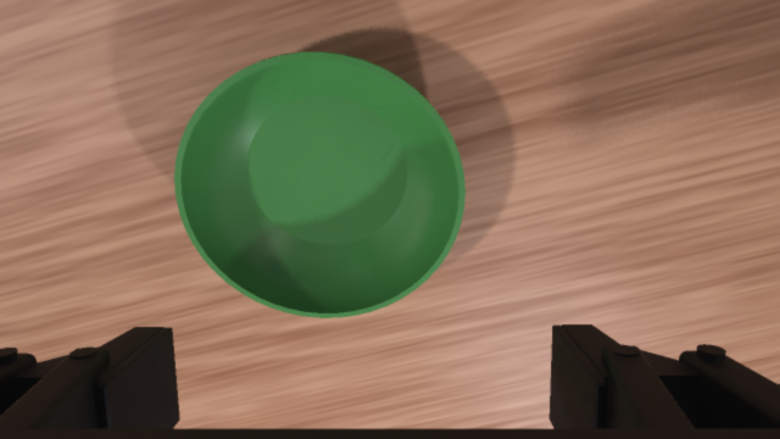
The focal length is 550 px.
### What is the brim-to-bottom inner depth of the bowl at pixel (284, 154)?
around 30 mm

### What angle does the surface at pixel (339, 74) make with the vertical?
around 46 deg

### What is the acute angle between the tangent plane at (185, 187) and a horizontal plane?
around 77 deg

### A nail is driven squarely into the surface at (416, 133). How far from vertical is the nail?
around 41 deg

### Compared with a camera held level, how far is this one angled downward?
around 63 deg

